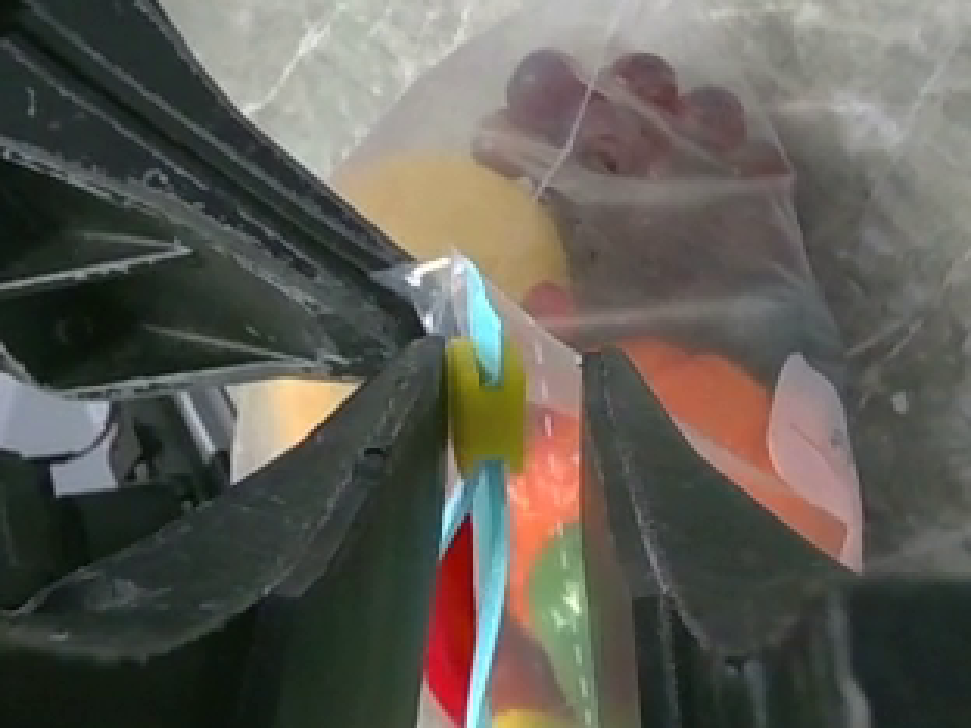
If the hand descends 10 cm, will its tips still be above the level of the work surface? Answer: yep
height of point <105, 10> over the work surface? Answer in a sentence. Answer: It's 21.8 cm up.
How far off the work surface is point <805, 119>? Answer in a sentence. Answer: It's 0.0 cm up.
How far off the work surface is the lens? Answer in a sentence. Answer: The camera is at 28.5 cm.
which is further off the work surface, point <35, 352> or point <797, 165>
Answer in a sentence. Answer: It's point <35, 352>.
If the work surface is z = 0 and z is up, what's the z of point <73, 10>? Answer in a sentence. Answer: It's 22.2 cm up.
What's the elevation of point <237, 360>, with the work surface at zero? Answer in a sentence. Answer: It's 19.6 cm up.
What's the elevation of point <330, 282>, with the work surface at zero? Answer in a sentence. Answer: Its height is 19.8 cm.
